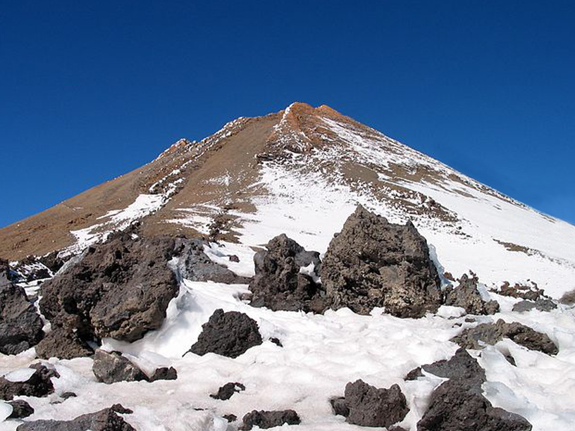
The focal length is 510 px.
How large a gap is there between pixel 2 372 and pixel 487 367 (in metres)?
6.72

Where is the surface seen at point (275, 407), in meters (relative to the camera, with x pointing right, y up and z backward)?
(-0.15, -2.28, -6.07)

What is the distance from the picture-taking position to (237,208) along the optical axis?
37503 mm

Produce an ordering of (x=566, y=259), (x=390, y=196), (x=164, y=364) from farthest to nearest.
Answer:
1. (x=390, y=196)
2. (x=566, y=259)
3. (x=164, y=364)

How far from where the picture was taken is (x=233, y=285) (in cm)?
1154

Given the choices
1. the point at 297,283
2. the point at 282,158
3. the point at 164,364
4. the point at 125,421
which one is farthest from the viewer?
the point at 282,158

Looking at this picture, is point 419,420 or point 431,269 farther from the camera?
point 431,269

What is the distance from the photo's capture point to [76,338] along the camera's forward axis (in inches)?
330

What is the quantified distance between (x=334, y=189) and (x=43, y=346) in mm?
37283

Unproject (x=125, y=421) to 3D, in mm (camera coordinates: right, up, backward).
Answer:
(-1630, -2075, -5145)

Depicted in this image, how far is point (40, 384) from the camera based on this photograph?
6500mm

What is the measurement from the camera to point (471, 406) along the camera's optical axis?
499cm

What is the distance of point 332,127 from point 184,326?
6117 cm

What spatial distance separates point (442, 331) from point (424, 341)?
40.9 inches

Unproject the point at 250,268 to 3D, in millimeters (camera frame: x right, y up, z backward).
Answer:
(-962, -1380, -13212)

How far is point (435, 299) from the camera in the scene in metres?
10.2

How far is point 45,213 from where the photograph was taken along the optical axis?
157 ft

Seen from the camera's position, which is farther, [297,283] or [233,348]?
[297,283]

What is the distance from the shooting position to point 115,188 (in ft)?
179

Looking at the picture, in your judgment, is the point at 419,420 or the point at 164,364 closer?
the point at 419,420

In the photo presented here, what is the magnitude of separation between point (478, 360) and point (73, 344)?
6.19 metres

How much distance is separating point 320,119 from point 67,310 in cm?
6414

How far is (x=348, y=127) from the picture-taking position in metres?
70.3
